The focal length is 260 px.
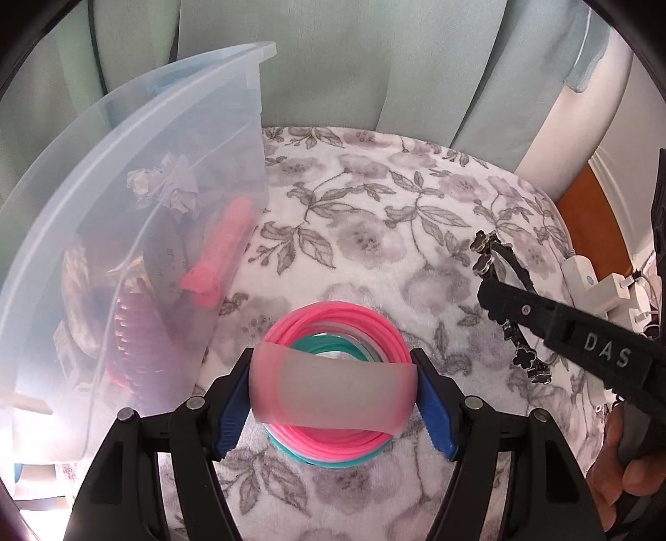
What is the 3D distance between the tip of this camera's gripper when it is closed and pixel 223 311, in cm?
10.6

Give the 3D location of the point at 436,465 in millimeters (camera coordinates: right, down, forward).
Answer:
(75, 129, 136)

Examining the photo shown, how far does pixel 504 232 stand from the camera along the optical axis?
0.876ft

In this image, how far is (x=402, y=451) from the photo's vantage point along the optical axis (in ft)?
0.466

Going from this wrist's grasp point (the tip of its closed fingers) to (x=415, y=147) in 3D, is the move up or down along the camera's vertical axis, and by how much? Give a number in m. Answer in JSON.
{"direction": "up", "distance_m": 0.255}

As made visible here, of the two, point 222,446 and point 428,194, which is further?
point 428,194

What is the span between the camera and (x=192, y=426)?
6.2 cm

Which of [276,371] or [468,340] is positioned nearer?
[276,371]

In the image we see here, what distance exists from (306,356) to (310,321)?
0.066 ft

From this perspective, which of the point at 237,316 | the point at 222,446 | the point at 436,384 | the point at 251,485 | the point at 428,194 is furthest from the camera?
the point at 428,194

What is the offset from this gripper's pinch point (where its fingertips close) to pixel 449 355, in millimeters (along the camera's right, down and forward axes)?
(97, 25, 56)

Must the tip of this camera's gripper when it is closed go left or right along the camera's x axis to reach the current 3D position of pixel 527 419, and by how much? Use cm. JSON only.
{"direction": "right", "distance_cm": 7.3}

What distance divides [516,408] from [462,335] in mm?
90

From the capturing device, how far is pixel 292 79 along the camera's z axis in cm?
31.6

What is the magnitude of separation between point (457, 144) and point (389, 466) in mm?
481

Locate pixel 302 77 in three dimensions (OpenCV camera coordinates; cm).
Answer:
(-4.5, -33.0, 31.2)

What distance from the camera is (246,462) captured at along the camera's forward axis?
0.138 meters

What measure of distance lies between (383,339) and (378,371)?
1.9 cm

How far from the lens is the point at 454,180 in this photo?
1.006ft

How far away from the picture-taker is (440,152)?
356 millimetres

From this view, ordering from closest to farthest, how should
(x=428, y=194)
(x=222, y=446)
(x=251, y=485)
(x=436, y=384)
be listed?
1. (x=222, y=446)
2. (x=436, y=384)
3. (x=251, y=485)
4. (x=428, y=194)

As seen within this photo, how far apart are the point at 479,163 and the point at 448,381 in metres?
0.415

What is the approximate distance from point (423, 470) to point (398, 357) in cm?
10.7

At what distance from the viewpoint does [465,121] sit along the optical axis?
0.325 meters

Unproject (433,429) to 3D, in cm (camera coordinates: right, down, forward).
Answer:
(3.7, 5.3, 7.7)

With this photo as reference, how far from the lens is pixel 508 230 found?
0.884ft

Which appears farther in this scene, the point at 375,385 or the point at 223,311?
the point at 223,311
